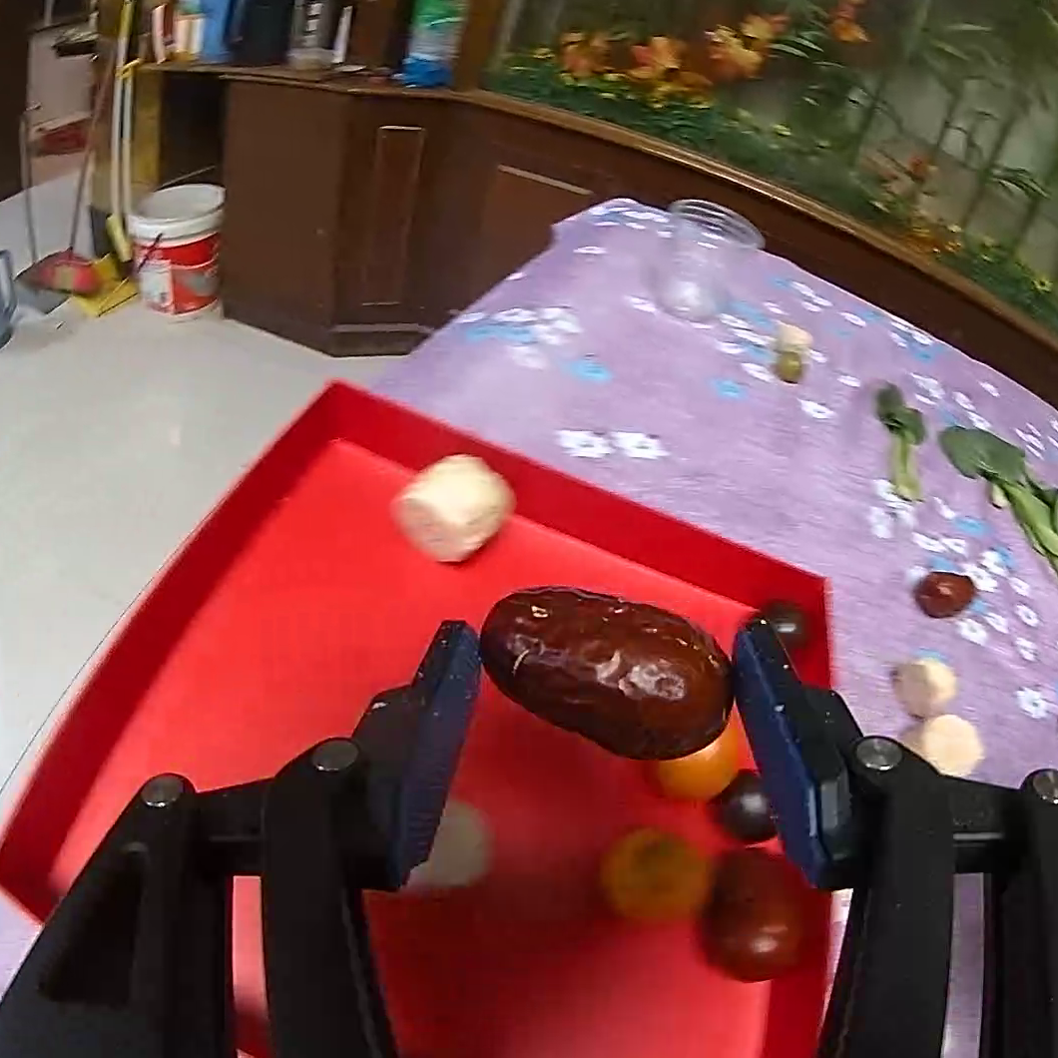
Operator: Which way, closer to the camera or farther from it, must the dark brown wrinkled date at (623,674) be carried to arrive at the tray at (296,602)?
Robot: farther
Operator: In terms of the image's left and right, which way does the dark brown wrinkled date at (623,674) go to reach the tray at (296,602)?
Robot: left
